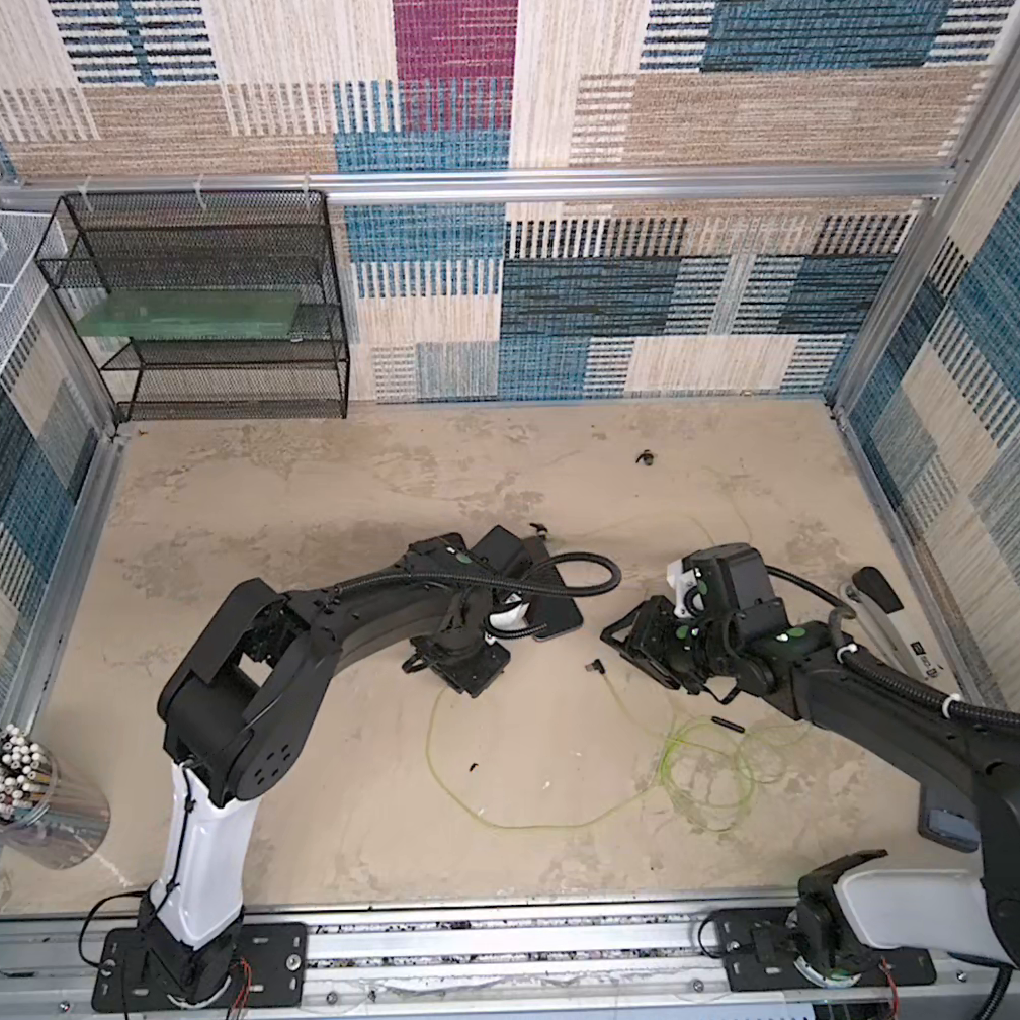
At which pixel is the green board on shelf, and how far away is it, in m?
(102, 314), 1.031 m
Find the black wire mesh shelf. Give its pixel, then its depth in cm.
(205, 305), 108.3 cm
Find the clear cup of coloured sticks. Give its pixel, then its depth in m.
(1, 780), 0.683 m
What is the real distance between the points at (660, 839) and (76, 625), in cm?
76.1
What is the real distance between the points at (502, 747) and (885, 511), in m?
0.699
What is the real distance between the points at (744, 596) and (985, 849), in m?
0.274
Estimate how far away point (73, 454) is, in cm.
118.1
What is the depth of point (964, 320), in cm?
97.9
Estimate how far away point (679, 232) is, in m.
1.050
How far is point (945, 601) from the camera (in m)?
1.037
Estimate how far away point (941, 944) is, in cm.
55.4
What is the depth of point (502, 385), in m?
1.252
